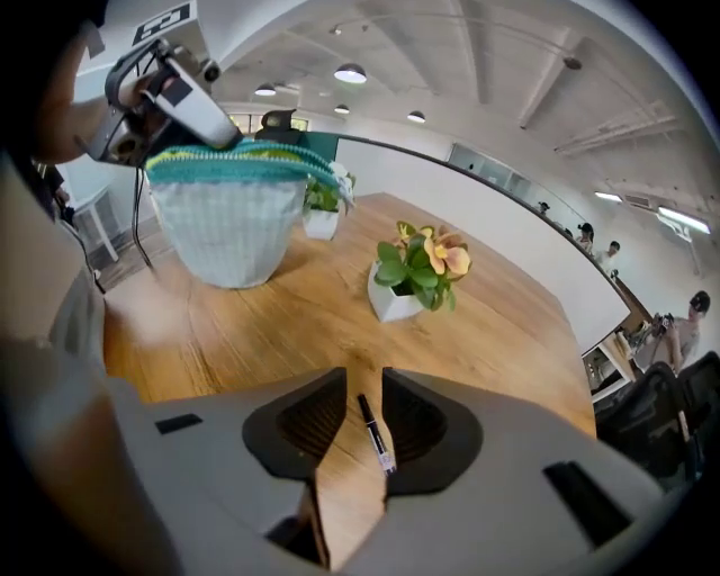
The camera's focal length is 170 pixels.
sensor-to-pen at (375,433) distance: 12.9 cm.
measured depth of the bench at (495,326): 28.1 cm.
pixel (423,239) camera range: 16.1 cm.
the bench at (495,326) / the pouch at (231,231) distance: 42.4 cm.
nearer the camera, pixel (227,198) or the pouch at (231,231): Pixel (227,198).
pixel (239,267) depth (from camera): 16.6 cm.
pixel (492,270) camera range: 46.2 cm.
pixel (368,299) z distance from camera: 25.6 cm.
